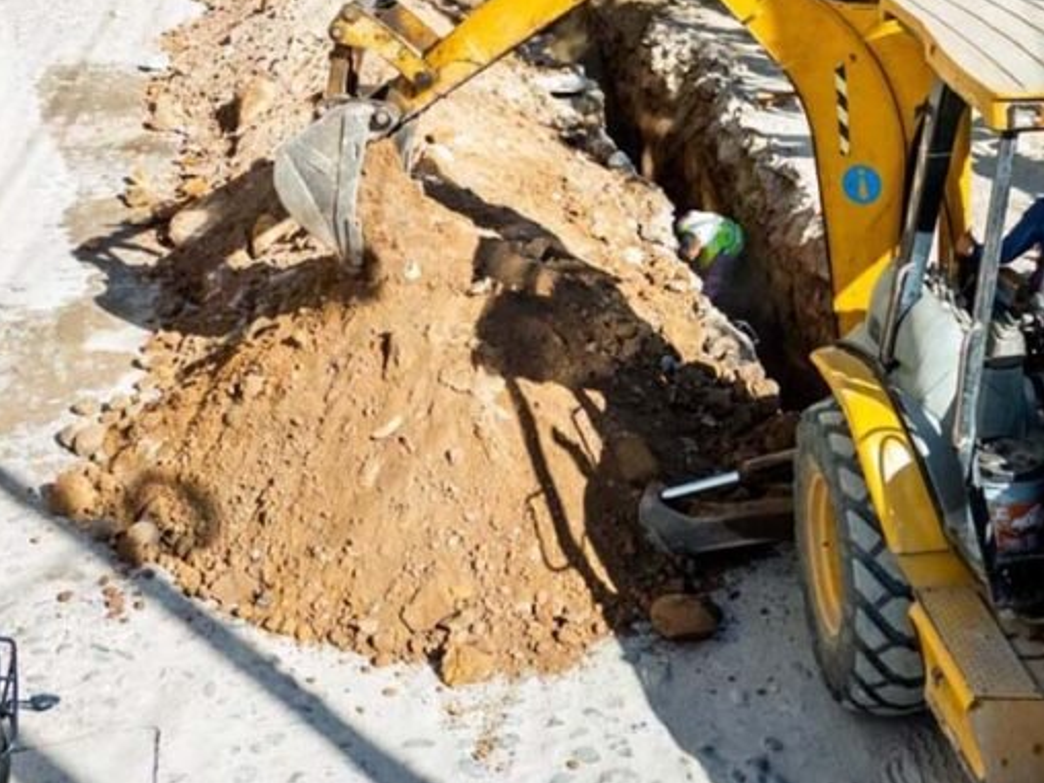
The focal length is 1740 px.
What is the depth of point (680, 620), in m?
6.867
